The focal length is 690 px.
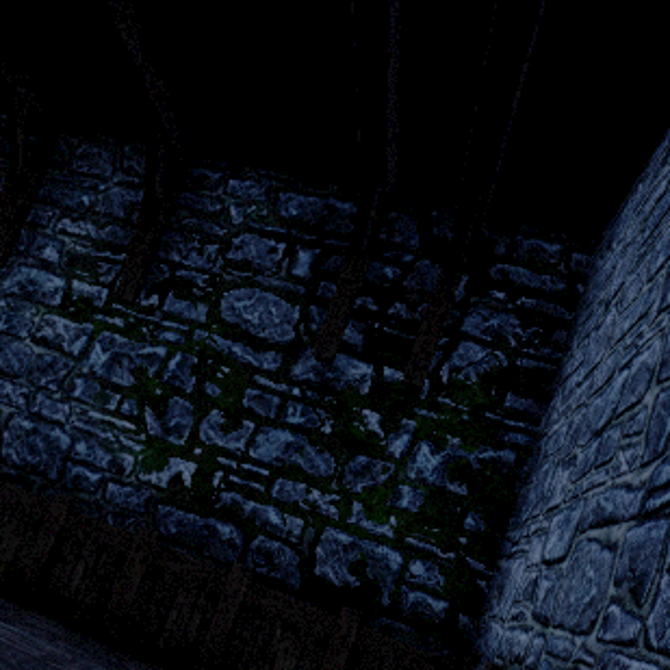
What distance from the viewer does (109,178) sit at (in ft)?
25.8

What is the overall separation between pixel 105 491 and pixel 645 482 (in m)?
5.13

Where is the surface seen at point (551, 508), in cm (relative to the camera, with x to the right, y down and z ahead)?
(137, 114, 469)

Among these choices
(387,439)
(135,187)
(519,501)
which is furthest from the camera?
(135,187)

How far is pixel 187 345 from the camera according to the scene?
709 cm

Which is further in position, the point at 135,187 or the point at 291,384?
the point at 135,187

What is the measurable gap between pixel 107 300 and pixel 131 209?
43.1 inches

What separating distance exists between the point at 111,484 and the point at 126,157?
376 centimetres

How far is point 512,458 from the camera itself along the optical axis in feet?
21.3

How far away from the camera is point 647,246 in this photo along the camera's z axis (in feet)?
15.7

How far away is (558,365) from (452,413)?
3.38ft

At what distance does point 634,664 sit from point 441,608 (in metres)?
3.91

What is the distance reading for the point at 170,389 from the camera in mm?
6938

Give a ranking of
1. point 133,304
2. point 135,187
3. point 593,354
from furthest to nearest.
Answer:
point 135,187
point 133,304
point 593,354

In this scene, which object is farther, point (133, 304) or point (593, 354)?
point (133, 304)

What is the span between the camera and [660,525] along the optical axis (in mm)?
2654

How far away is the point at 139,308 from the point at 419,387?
9.90 feet

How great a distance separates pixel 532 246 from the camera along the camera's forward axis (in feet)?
23.7

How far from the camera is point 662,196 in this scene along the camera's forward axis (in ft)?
16.1

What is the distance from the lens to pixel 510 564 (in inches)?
215

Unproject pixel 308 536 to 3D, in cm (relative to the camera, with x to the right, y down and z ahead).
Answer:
(-25, 188, 634)

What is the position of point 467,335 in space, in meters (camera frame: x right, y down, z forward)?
(1.20, 0.04, 6.95)

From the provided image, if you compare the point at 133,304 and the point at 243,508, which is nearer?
the point at 243,508
